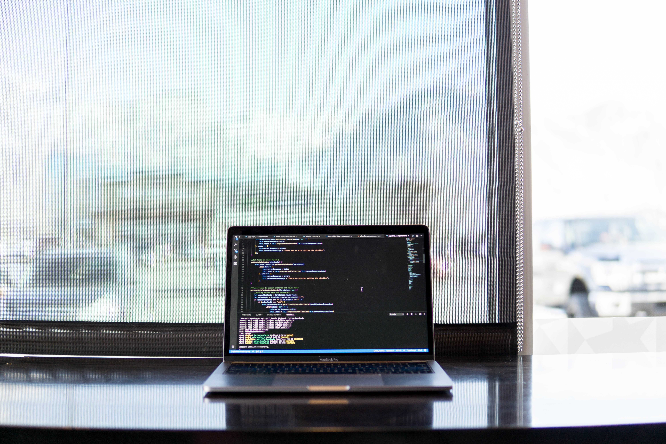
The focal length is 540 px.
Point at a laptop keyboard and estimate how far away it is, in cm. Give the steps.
Location: (328, 368)
Edge pixels: (224, 372), (430, 368)
Size in the image = √((430 - 224)² + (372 - 368)²) = 206 px
Actual size ≈ 28.6 cm
Distance = focal length · actual size / size in the image = 540 · 28.6 / 206 = 75.0 cm
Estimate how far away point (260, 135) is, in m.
0.89
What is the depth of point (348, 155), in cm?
89.3
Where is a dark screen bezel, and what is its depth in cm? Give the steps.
Location: (329, 231)
Edge pixels: (225, 293), (431, 285)
Size in the image = √((431 - 225)² + (293 - 285)²) = 206 px
Actual size ≈ 30.7 cm
Distance = focal length · actual size / size in the image = 540 · 30.7 / 206 = 80.5 cm
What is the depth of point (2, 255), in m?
0.91
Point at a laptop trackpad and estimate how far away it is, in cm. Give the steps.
Location: (327, 380)
Edge pixels: (274, 380), (383, 380)
Size in the image = 383 - 274 = 109 px
Actual size ≈ 14.2 cm
Distance = focal length · actual size / size in the image = 540 · 14.2 / 109 = 70.3 cm
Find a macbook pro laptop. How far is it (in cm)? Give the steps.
Location: (327, 311)
Edge pixels: (226, 313), (431, 309)
Size in the image = √((431 - 226)² + (313 - 309)²) = 205 px
Actual size ≈ 29.9 cm
Distance = focal length · actual size / size in the image = 540 · 29.9 / 205 = 78.8 cm
